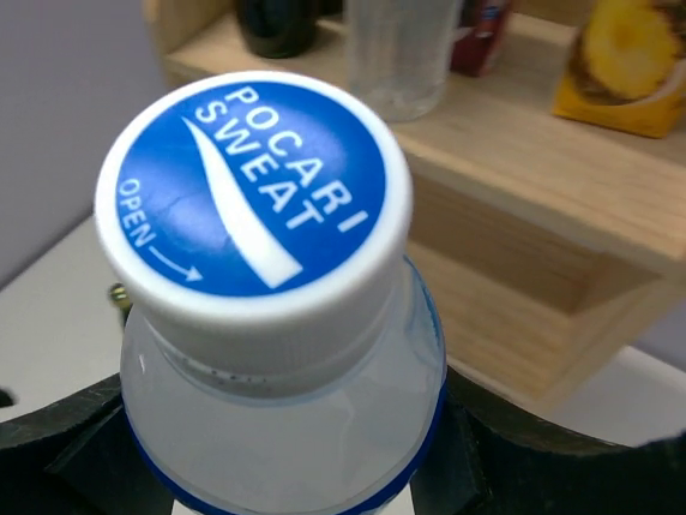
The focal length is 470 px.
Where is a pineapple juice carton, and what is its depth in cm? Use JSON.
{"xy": [623, 83], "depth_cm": 27.0}
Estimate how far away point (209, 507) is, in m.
0.086
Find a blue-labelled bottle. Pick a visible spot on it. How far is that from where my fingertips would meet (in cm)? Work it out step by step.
Where the fingertips would meet: pixel (294, 344), depth ≈ 14.9 cm
Blue-labelled bottle: pixel (284, 359), depth ≈ 6.2 cm
Ahead = object depth - fingertip depth = 6.2 - 14.9 = -8.7 cm
Right of the fingertips ≈ 0.2 cm
Down from the fingertips ≈ -0.9 cm
Total distance = √(ahead² + right² + down²) = √((-8.7)² + 0.2² + (-0.9)²) = 8.7 cm
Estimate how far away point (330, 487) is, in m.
0.084
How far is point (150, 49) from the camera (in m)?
0.819
